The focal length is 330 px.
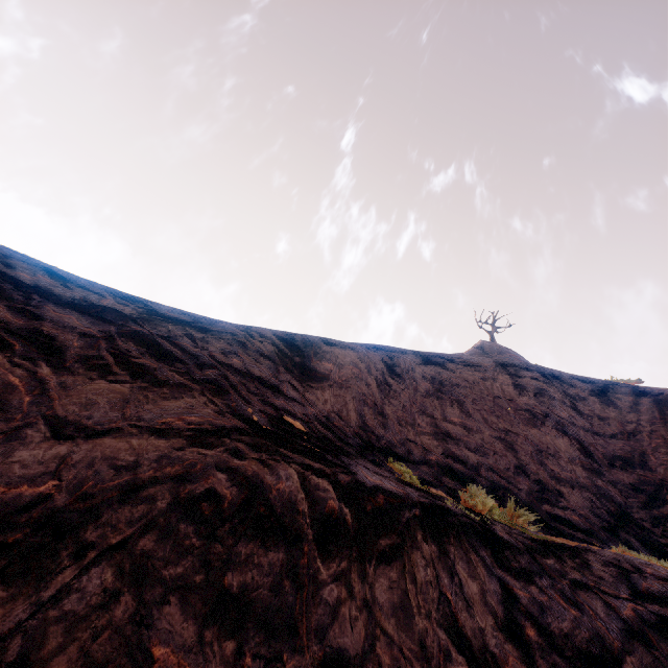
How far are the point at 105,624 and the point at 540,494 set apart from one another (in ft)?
26.2

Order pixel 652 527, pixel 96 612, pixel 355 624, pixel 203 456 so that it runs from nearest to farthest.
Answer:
pixel 96 612 < pixel 355 624 < pixel 203 456 < pixel 652 527

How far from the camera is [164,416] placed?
329 cm

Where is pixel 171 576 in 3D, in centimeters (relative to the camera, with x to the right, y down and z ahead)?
(-100, 150, 206)

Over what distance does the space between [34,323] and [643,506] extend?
1212cm

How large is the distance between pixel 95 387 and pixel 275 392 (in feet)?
8.59

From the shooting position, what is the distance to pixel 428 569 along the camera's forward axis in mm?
2992

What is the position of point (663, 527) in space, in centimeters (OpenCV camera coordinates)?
(726, 427, 736)

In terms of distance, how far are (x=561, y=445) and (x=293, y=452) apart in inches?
334

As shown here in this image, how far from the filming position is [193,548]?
2.24 meters

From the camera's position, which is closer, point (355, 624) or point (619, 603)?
point (355, 624)

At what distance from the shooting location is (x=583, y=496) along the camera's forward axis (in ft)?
24.5

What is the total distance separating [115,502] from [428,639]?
2519 mm

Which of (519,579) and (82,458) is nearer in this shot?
(82,458)

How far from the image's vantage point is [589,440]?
940 cm

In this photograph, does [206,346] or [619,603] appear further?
[206,346]

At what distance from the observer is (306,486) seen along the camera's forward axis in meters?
3.00

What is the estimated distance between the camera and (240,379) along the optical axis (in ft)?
16.9

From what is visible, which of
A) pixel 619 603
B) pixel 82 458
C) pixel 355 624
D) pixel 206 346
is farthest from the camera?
pixel 206 346

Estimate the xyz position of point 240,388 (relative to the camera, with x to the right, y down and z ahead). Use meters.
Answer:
(-1.37, 0.80, 4.88)

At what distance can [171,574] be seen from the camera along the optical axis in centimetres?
207

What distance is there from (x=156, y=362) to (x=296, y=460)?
2.32 m

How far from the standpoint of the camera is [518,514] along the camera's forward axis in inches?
216
